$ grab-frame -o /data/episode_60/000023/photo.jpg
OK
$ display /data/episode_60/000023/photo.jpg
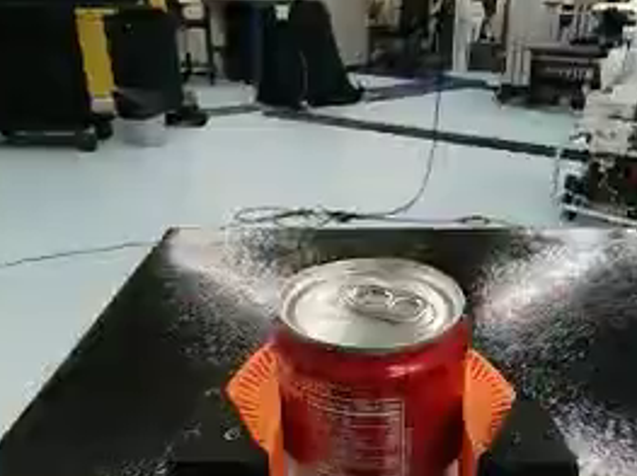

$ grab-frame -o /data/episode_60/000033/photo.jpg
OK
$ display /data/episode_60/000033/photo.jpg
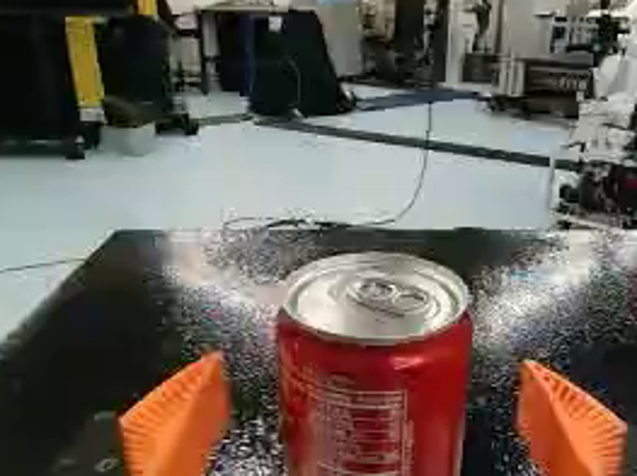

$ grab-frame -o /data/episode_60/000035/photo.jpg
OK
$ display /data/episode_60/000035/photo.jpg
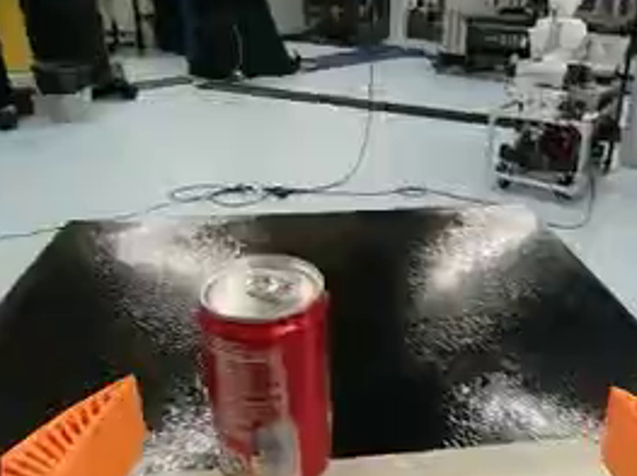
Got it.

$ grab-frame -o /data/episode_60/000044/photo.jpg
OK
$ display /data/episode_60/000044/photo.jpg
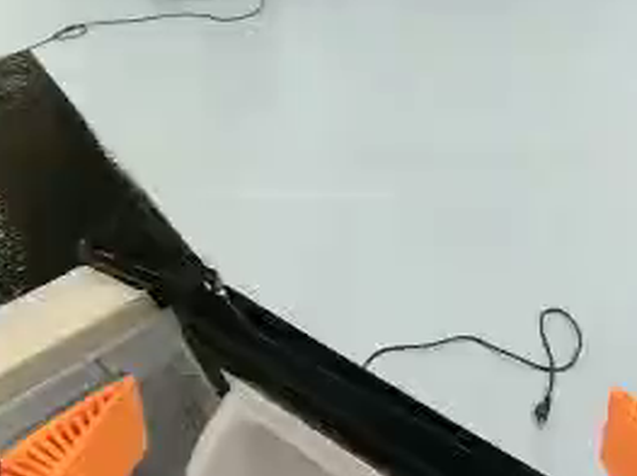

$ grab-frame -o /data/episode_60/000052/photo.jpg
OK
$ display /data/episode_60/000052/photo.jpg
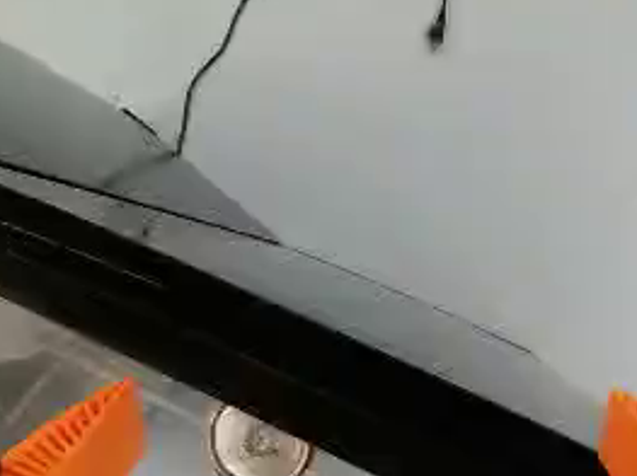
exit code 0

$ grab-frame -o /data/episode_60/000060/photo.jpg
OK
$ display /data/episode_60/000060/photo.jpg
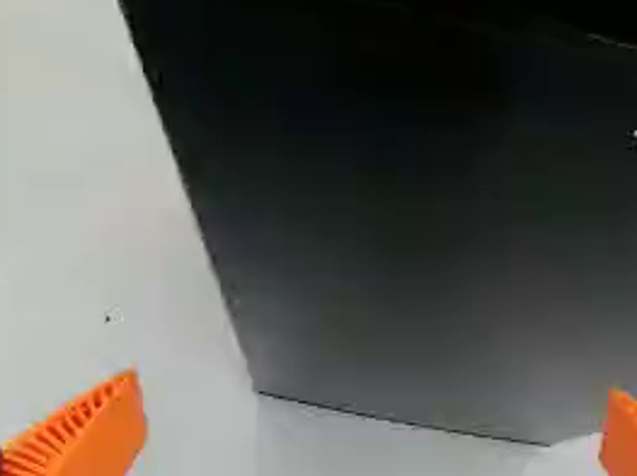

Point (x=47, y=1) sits 1.18 meters from the camera.
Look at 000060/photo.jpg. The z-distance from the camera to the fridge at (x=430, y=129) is 0.26 meters.
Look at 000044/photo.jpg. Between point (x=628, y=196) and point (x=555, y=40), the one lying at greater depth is point (x=555, y=40).
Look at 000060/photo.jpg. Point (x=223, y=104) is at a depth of 0.27 meters.
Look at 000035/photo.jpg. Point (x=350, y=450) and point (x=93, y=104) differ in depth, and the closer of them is point (x=350, y=450).
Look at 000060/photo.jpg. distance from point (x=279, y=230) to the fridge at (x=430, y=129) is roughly 0.14 meters
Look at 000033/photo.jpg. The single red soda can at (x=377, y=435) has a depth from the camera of 0.16 meters.
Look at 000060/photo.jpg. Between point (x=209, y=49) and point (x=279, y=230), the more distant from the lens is point (x=279, y=230).
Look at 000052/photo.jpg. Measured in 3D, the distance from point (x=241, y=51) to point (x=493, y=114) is 0.47 meters.
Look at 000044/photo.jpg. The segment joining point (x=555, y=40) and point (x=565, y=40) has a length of 0.03 meters.
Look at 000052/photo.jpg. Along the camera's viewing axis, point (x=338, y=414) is 0.21 meters out.
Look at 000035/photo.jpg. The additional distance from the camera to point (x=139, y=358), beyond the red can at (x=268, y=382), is 0.14 meters.
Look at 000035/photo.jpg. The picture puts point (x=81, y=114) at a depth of 4.29 meters.
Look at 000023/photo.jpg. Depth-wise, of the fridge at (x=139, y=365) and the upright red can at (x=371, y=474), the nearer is the upright red can.
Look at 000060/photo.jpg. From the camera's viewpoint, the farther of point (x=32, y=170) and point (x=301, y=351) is point (x=32, y=170).
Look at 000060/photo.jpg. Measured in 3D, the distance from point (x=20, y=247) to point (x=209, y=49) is 0.83 meters.
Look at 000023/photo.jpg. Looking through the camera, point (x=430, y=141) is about 4.49 meters away.
